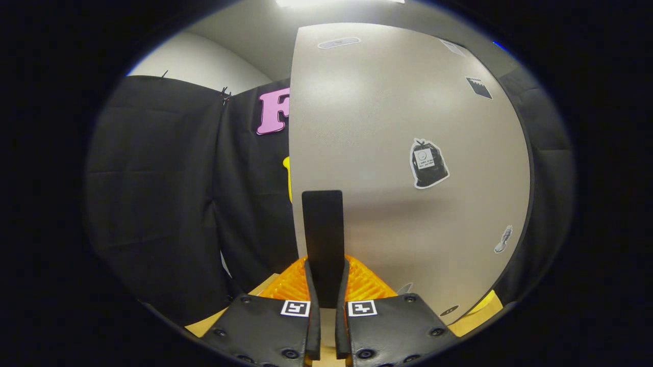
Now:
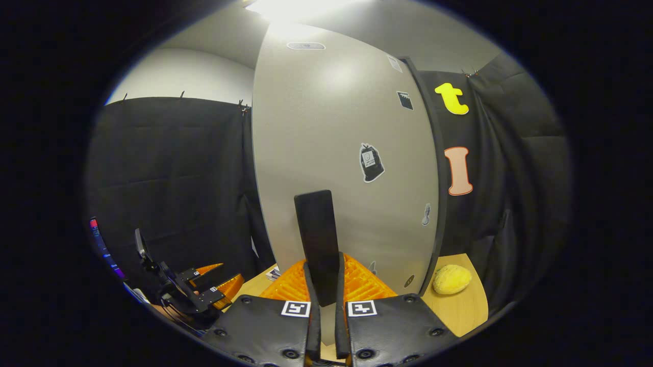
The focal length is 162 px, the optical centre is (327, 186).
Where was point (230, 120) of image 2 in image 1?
[207, 108]
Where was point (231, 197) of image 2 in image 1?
[195, 199]
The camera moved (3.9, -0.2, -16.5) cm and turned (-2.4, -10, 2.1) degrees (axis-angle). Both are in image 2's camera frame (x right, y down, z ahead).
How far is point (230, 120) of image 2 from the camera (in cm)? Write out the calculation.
Match in image 1: (207, 108)
Lens distortion: too large to triangulate
Estimated depth ≈ 111.8 cm
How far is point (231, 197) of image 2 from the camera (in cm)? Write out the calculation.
Match in image 1: (195, 199)
Lens distortion: too large to triangulate
Estimated depth ≈ 119.4 cm
